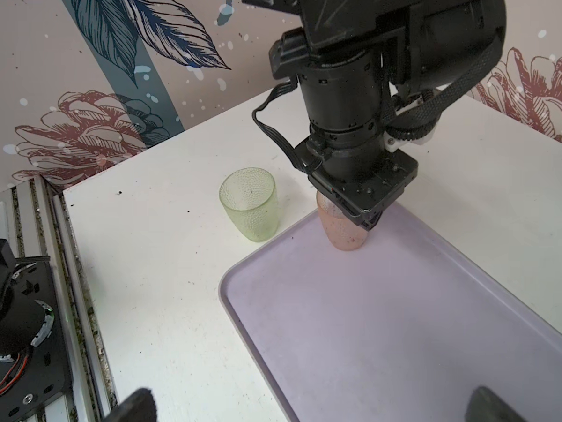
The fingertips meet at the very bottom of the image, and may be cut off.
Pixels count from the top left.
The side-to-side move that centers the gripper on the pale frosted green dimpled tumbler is 0.083 metres left.
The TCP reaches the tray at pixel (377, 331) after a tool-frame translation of 0.077 metres right, 0.179 metres down and 0.206 metres forward.
